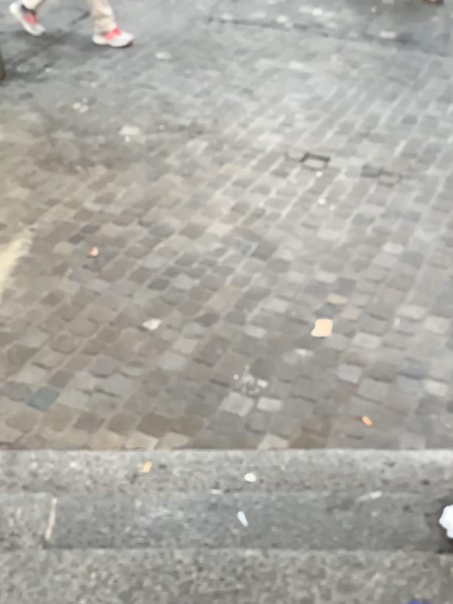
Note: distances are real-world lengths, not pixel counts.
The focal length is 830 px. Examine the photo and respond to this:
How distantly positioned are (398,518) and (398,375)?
916mm

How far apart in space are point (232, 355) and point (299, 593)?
138 cm

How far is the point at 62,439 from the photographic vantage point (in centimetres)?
262

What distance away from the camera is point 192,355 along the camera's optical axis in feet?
9.82

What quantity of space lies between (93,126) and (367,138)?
150 cm

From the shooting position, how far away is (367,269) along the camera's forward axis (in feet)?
11.4

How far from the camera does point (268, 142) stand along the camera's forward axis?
4.46 meters

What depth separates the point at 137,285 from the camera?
3.36 m

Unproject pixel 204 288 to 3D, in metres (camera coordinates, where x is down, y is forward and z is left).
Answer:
(-0.05, 3.34, 0.09)

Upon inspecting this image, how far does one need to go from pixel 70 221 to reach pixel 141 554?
2236mm

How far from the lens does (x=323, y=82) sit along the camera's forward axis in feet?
16.7

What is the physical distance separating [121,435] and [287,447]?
54cm

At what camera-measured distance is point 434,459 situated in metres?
2.43

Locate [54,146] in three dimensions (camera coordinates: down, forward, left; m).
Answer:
(-0.83, 4.45, 0.92)

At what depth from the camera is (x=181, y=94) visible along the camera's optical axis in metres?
4.99

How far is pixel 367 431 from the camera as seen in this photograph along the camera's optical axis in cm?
264

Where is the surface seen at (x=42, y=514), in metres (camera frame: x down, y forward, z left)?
(0.54, 2.07, 0.47)
